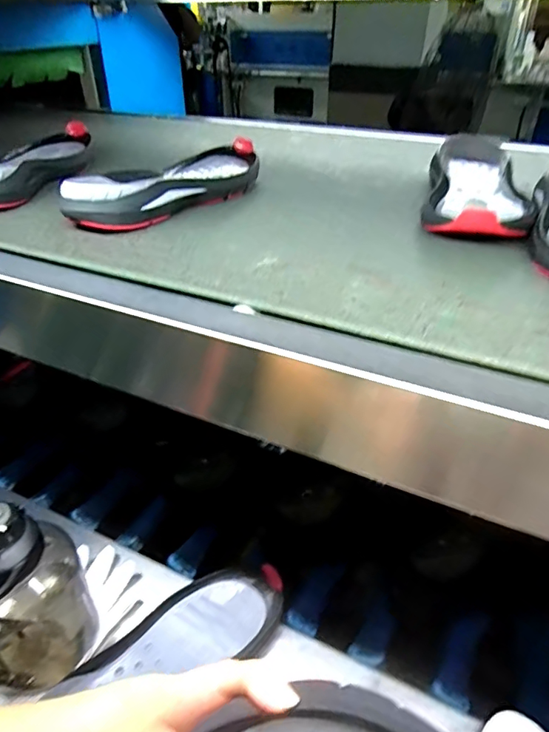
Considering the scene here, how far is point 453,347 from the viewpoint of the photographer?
367mm

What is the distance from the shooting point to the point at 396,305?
0.42m

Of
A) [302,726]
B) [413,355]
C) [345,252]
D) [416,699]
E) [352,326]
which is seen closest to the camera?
[302,726]

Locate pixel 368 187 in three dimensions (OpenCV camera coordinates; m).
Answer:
(0.130, -0.249, 0.688)

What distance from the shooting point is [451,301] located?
0.43m

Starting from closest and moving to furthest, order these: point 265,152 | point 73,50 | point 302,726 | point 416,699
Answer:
point 302,726 < point 416,699 < point 265,152 < point 73,50

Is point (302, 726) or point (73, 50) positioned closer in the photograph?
point (302, 726)

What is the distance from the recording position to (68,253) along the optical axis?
517mm

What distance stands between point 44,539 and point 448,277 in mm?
479

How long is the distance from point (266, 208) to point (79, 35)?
0.75 meters

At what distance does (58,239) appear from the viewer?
0.56 metres

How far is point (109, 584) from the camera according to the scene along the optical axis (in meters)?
0.63

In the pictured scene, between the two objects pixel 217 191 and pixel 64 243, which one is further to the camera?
pixel 217 191

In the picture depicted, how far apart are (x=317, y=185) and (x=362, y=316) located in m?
0.35

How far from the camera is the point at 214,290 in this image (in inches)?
17.55

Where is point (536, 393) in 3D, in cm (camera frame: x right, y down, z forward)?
(16.8, 1.8, 31.7)

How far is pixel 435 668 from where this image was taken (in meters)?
0.59

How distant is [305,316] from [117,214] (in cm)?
26.7

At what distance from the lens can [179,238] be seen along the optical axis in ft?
1.78

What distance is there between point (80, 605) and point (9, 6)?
0.91m

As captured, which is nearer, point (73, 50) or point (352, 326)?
point (352, 326)

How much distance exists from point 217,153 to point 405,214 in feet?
1.01

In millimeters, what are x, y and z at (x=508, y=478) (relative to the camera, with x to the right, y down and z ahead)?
(305, 146, 642)
